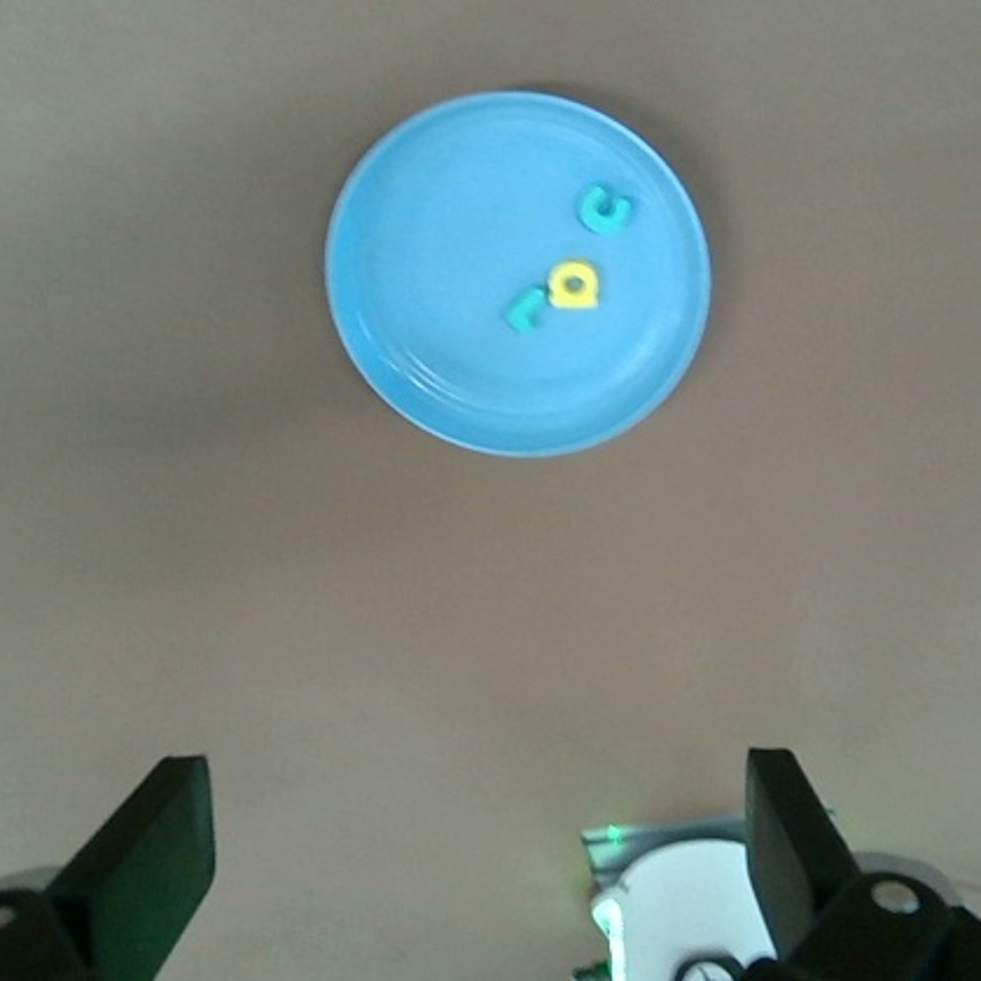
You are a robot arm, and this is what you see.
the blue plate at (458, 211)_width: 7.7 inches
